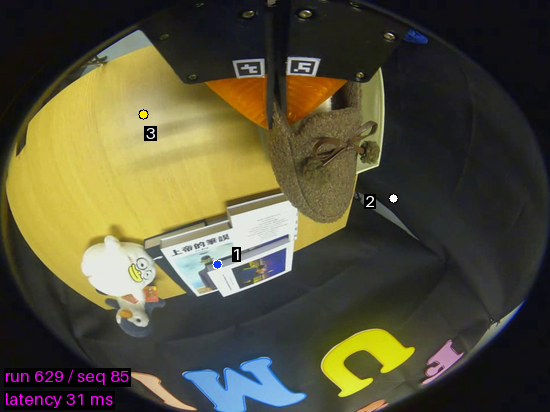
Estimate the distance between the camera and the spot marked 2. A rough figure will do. 0.85 metres.
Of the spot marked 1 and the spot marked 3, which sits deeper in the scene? The spot marked 1.
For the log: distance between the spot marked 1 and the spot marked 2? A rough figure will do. 0.89 metres.
